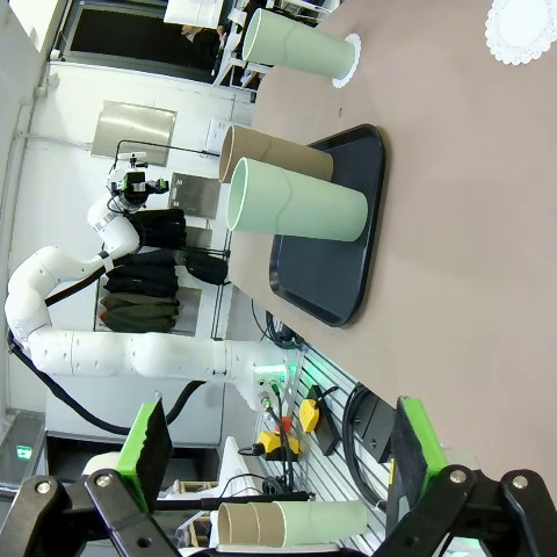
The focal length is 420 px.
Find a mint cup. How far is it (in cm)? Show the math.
Position in the image: (274, 200)
Edges: (294, 235), (300, 174)
Size in the image = sqrt((300 - 294)^2 + (235 - 174)^2) = 61 px
True size: about 7.2 cm
Distance = focal length * true size / size in the image = 420 * 7.2 / 61 = 49.6 cm
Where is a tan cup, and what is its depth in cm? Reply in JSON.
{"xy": [243, 142], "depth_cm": 54.7}
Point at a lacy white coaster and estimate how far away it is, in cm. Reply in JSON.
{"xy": [521, 28], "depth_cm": 26.6}
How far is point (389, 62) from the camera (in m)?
0.47
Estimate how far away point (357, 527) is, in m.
0.65
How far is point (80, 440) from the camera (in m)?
4.52
